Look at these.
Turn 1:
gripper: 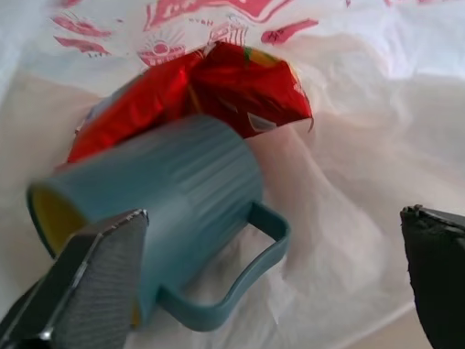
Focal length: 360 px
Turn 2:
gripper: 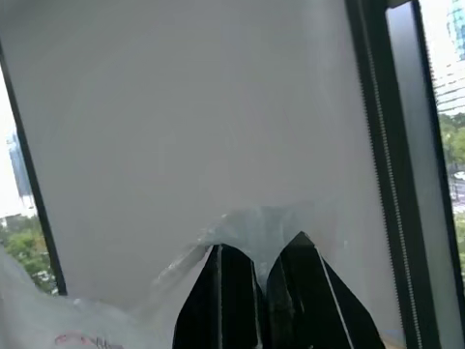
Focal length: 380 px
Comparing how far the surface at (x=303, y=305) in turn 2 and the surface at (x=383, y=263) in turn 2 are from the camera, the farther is the surface at (x=383, y=263) in turn 2.
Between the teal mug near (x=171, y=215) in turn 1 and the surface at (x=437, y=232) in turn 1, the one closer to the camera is the surface at (x=437, y=232) in turn 1.
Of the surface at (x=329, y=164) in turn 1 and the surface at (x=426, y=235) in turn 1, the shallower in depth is the surface at (x=426, y=235) in turn 1.
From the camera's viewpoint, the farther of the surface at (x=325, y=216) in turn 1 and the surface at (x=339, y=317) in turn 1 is the surface at (x=325, y=216) in turn 1.
